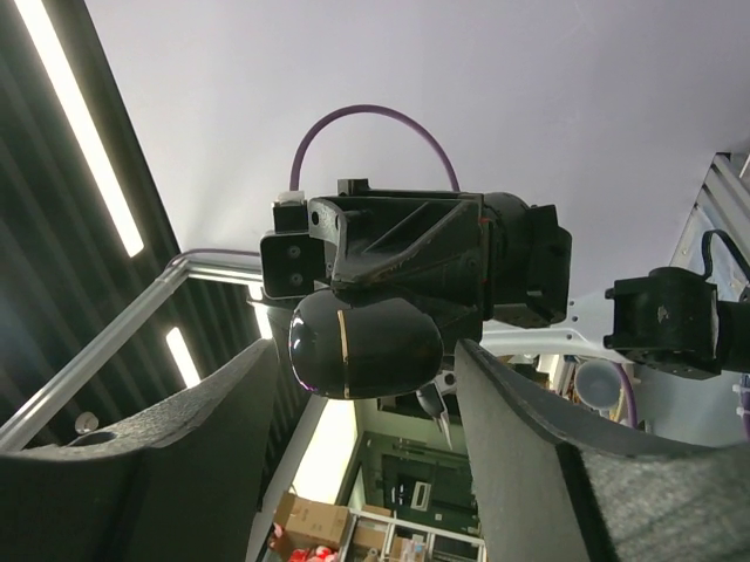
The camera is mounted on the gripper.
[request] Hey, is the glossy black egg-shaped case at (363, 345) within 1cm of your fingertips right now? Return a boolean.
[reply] False
